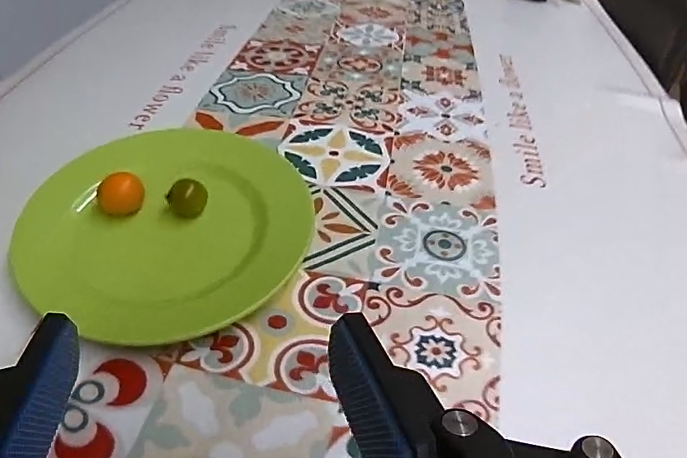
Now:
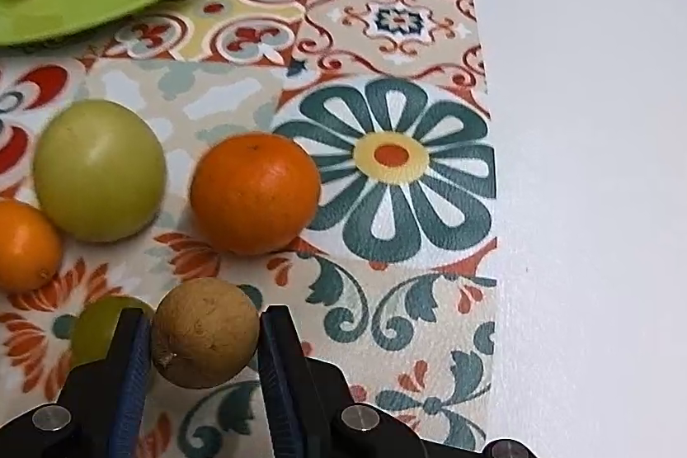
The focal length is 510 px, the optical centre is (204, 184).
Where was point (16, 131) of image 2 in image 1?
[100, 428]
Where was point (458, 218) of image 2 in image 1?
out of view
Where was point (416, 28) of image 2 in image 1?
[449, 360]
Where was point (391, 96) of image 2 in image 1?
hidden
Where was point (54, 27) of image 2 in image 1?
[133, 335]
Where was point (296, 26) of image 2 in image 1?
hidden
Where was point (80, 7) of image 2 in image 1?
[153, 296]
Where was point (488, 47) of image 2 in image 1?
[505, 378]
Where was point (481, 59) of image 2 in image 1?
[497, 393]
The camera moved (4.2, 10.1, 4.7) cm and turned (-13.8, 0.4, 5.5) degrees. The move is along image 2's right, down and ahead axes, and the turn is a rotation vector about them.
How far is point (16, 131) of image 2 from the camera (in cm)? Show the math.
Match in image 1: (100, 428)
Lens distortion: too large to triangulate
Depth by eye ≈ 23.2 cm
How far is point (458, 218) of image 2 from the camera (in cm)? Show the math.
Match in image 1: out of view, so can't triangulate
Depth by eye ≈ 16.5 cm
